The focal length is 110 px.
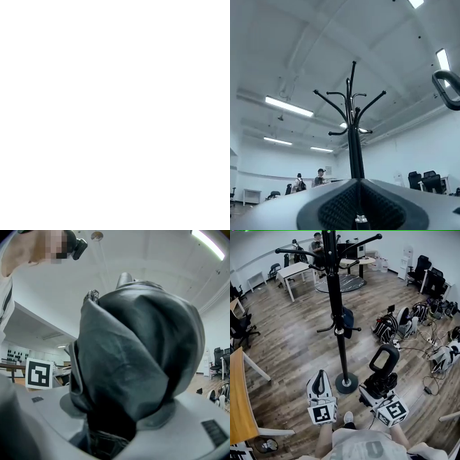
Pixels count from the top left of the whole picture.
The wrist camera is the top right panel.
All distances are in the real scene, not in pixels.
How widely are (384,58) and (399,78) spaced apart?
592 mm

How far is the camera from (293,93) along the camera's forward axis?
242.5cm

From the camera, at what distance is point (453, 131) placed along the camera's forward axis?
2114mm

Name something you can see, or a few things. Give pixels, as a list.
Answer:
- coat rack [354, 134]

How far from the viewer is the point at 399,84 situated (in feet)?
7.334

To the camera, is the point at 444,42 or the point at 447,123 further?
the point at 447,123

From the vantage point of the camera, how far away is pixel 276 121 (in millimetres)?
3093

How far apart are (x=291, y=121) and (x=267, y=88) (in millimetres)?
1217

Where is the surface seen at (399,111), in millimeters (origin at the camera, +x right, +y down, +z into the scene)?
(1637, -132, 2927)

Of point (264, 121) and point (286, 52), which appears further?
point (264, 121)

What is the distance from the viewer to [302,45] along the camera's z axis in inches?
65.83

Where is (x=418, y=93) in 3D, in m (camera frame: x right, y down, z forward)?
(1.896, -0.617, 2.362)

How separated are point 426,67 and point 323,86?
2.340 metres

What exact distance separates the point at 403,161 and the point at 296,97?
3.693 meters

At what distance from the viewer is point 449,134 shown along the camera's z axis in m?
2.180

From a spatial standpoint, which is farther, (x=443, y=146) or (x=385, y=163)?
(x=385, y=163)

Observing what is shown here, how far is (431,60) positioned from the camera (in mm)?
1696

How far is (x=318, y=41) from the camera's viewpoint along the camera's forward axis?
1.651m
